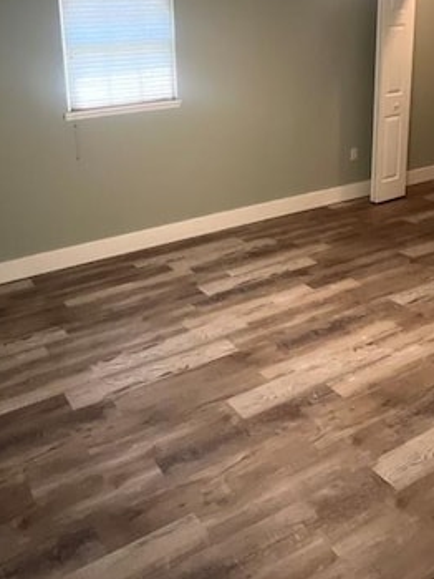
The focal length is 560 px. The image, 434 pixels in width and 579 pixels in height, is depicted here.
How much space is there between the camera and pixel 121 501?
89.2 inches

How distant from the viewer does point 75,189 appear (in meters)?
3.86

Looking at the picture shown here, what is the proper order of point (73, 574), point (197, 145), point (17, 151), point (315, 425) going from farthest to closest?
1. point (197, 145)
2. point (17, 151)
3. point (315, 425)
4. point (73, 574)

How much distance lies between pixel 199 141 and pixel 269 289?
4.35ft

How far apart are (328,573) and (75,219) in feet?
8.92

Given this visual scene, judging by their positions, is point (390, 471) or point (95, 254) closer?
point (390, 471)

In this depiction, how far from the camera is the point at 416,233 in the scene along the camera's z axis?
4.46 meters

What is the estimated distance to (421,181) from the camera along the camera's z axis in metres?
5.54

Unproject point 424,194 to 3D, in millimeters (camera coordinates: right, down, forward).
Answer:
(1916, -929, 5249)

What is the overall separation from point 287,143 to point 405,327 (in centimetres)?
204

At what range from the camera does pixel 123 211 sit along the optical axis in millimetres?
4123

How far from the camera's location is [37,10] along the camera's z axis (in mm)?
3235

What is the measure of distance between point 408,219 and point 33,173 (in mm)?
3015

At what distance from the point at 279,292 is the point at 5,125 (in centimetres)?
207

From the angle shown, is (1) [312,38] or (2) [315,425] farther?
(1) [312,38]

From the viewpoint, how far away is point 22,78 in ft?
11.1

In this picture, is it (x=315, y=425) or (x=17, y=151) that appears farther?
(x=17, y=151)

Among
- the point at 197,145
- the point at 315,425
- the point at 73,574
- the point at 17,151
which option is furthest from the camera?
the point at 197,145

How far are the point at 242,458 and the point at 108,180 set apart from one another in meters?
2.28

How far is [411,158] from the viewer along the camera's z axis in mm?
5369

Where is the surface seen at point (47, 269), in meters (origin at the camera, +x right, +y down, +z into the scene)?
(-1.20, -0.18, 3.95)

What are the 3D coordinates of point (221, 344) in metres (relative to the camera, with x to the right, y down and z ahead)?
(0.01, 0.25, 3.15)

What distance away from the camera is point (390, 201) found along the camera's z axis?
203 inches
